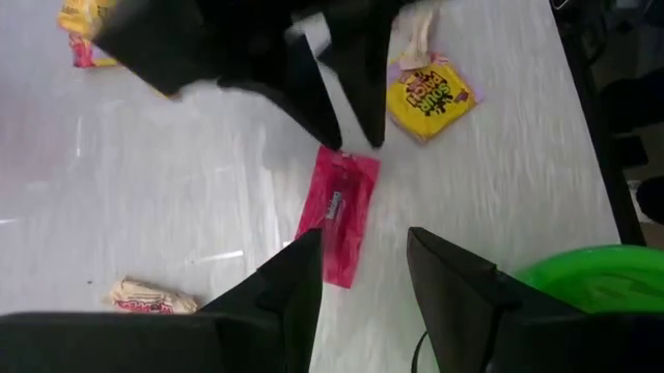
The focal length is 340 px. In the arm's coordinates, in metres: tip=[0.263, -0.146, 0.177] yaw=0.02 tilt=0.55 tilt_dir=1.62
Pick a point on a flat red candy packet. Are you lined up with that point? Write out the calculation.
Flat red candy packet: at (337, 211)
Where the gripper would land: (351, 255)
Offset right in the picture ≈ -0.011 m
Offset up in the picture ≈ 0.037 m
Picture right, in the arm's axes = (cos(yaw), sin(yaw)) = (cos(0.02), sin(0.02)) = (1.000, 0.020)
Picture up, in the arm's axes = (-sin(yaw), cos(yaw)) = (-0.020, 1.000)
Move = offset right × picture right + offset up × picture up = -0.011 × (1.000, 0.020) + 0.037 × (-0.020, 1.000) = (-0.012, 0.037) m
New position = tip + move = (0.263, -0.146) + (-0.012, 0.037) = (0.251, -0.109) m
Length of the move = √((-0.012)² + 0.037²) = 0.039 m
Lined up (within 0.02 m)? 0.039 ≥ 0.02, so no
